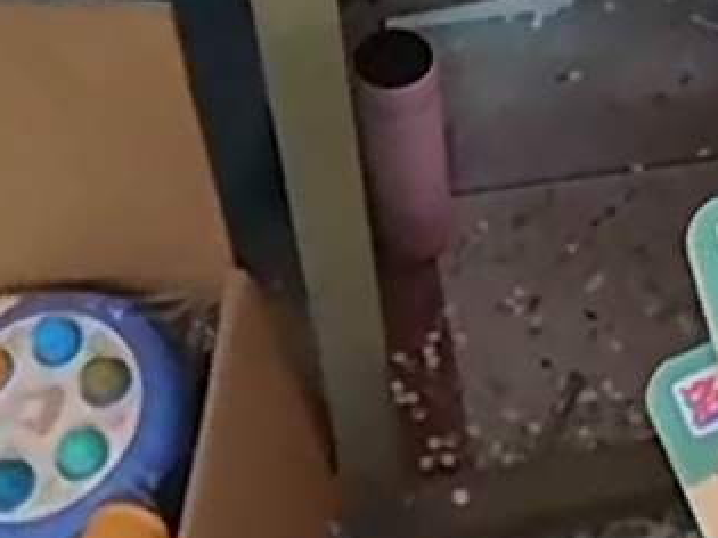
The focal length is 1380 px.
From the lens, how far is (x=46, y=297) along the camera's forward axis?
75.3 centimetres

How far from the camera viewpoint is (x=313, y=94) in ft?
2.148

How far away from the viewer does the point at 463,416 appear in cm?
107.9

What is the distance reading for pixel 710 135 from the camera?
1.199 m

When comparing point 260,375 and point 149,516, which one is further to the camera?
point 260,375

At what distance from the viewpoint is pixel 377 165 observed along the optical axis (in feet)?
3.435

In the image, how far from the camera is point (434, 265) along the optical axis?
3.693ft

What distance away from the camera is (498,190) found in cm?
117.8

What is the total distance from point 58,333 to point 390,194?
0.390 m

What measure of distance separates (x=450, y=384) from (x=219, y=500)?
0.327 metres

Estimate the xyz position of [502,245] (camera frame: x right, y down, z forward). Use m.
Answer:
(0.119, -0.020, 1.147)

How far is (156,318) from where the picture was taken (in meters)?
0.757

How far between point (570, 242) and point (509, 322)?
0.094 metres

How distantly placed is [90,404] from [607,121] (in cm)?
67.0

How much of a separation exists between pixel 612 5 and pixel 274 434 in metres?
0.657

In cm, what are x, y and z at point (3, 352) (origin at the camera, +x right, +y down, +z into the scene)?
(-18.8, 4.3, 74.0)

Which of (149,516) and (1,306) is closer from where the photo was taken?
(149,516)

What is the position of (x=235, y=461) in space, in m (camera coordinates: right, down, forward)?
(-0.070, 0.109, 0.802)

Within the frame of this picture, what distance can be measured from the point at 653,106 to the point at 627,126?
0.097 feet

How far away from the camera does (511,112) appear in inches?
48.77
